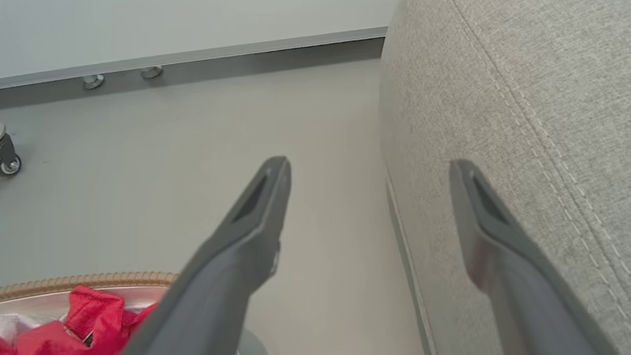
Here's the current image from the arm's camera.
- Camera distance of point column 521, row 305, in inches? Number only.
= 2.7
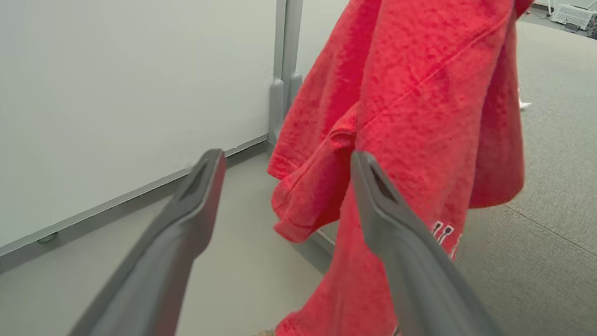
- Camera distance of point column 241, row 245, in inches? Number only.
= 26.9
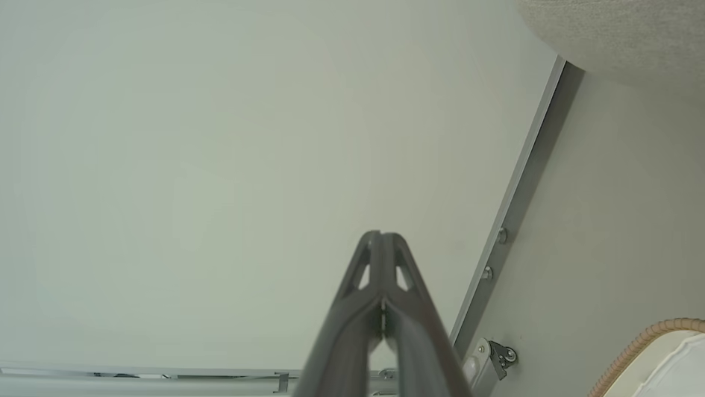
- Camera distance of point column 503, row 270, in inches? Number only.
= 33.3
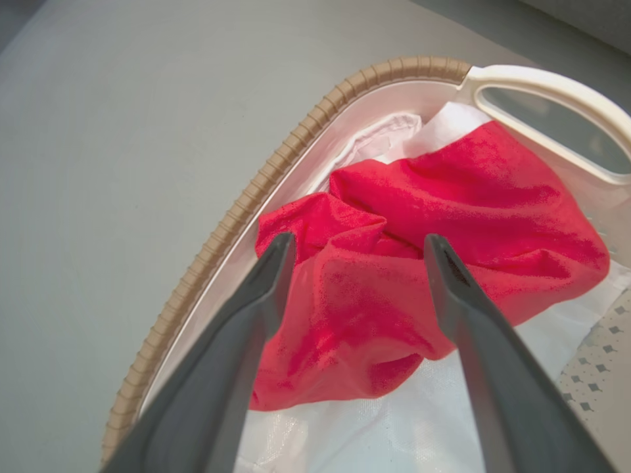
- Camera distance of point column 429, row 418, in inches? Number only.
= 8.8
